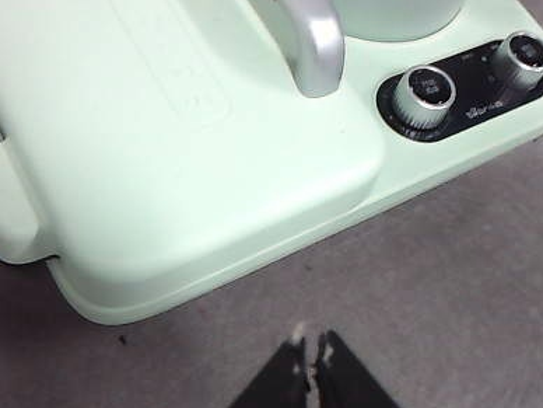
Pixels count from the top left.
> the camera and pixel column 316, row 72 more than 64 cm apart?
No
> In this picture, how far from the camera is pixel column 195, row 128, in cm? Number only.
29.7
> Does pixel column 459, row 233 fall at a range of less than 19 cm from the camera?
No
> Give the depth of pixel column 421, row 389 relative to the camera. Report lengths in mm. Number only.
348
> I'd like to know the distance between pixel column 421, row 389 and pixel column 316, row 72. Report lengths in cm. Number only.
18.2
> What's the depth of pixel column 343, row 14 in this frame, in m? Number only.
0.380
